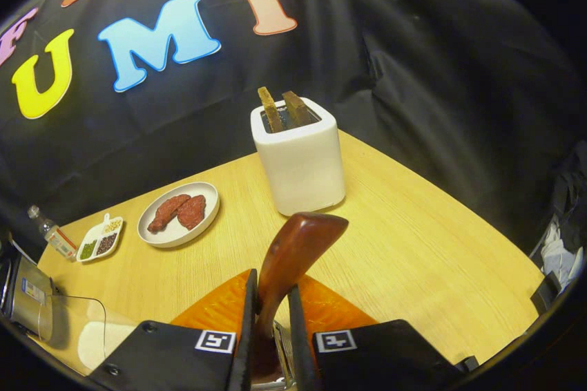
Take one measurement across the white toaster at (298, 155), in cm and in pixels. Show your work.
True span ≈ 11.4 cm
Edge pixels: (262, 164), (339, 147)
Span in pixels = √((339 − 262)² + (164 − 147)²) = 79 px
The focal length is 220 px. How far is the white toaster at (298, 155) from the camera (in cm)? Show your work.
Distance = focal length × true span / span in pixels = 220 × 11.4 / 79 = 31.7 cm
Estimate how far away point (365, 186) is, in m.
0.391
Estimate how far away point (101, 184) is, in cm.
63.0
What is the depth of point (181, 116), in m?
0.659
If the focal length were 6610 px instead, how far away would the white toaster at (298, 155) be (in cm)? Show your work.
Distance = focal length × true span / span in pixels = 6610 × 11.4 / 79 = 953.8 cm
